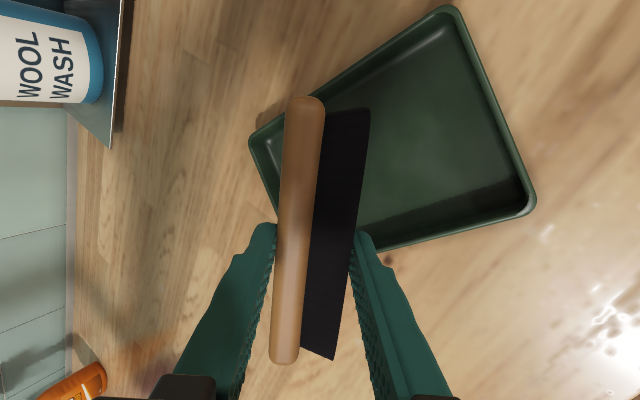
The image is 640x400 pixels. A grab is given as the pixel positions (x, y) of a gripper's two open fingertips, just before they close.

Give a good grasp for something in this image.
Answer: [[470, 117], [523, 93]]

